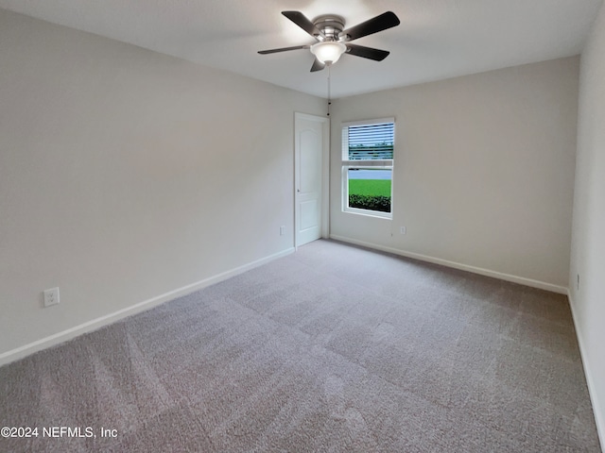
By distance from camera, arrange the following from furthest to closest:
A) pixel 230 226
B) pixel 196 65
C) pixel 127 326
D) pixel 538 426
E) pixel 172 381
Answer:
pixel 230 226
pixel 196 65
pixel 127 326
pixel 172 381
pixel 538 426

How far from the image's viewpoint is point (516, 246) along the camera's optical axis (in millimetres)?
3426

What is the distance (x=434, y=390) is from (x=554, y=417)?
23.9 inches

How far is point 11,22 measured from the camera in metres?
2.03

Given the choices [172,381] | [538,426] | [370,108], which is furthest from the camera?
[370,108]

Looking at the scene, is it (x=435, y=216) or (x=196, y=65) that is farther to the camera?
(x=435, y=216)

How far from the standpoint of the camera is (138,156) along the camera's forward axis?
275 cm

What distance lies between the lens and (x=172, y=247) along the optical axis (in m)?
3.11

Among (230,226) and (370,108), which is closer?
(230,226)

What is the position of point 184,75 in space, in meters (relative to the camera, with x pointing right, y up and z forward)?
(-1.17, 1.51, 3.01)

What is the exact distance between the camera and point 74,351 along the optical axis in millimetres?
2273

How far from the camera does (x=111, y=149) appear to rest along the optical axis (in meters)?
2.57

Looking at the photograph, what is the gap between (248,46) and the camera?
2.66 metres

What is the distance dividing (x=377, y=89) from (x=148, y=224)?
11.3 feet

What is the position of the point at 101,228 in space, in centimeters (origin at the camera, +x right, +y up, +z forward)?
(-171, -2, 257)

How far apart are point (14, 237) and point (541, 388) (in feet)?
12.0

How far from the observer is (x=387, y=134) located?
4422mm

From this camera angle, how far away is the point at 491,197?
3527 millimetres

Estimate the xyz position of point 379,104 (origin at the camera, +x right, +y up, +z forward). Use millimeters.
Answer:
(1115, 1772, 4375)

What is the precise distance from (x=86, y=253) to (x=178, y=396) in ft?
4.85

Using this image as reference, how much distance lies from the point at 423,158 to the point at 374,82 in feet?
3.84

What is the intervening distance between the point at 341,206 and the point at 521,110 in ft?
8.89

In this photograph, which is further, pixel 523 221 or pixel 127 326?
pixel 523 221
